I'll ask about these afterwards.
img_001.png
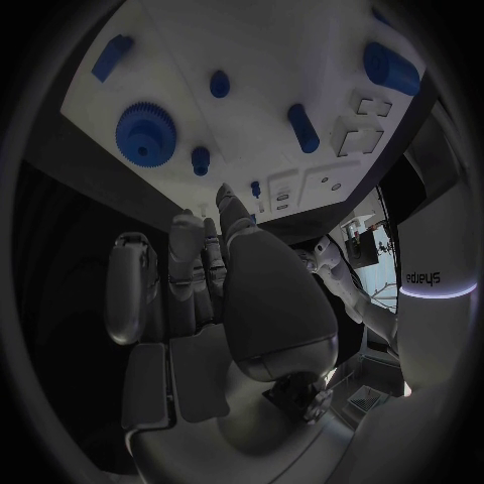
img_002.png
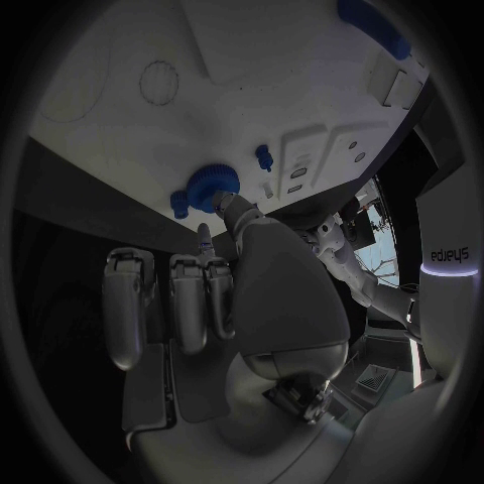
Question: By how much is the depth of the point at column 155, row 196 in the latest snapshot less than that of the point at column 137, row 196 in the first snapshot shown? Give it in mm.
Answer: 53 mm.

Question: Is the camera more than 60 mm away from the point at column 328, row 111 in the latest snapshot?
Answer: Yes.

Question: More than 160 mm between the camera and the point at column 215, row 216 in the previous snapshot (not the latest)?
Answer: Yes.

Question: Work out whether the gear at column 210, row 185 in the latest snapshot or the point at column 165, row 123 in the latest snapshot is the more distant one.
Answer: The gear at column 210, row 185 in the latest snapshot.

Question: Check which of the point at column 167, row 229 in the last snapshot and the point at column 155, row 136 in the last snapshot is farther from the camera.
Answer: The point at column 167, row 229 in the last snapshot.

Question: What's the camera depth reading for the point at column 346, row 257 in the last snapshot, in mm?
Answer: 344 mm.

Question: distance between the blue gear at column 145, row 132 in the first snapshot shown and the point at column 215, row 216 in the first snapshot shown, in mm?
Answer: 207 mm.

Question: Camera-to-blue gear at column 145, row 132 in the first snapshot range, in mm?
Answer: 84 mm.

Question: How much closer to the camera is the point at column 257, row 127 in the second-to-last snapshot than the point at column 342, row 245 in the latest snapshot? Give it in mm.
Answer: 225 mm.

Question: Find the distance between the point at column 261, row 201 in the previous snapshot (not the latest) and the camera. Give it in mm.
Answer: 261 mm.

